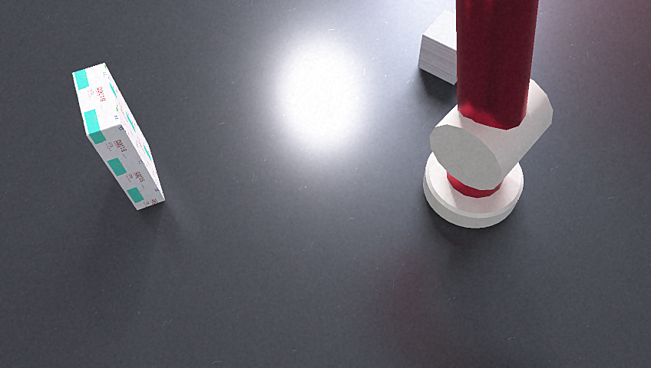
(1) What's the camera depth reading for the box near (440, 47)?
A) 3 in B) 15 in C) 31 in D) 7 in
Solution: C
(2) what depth is pixel (446, 66) at
A) 31 in B) 21 in
Solution: A
(3) Is it the case that pixel (543, 236) is closer to the camera than pixel (538, 77)?
A) No B) Yes
Solution: B
(4) From this vantage point, how far off is pixel (257, 300)?
A) 38 in B) 26 in
Solution: B
(5) Not the pixel distance, the real one: how far is the box near (440, 47) from pixel (257, 300)?
A) 16 in B) 42 in C) 10 in D) 26 in
Solution: A
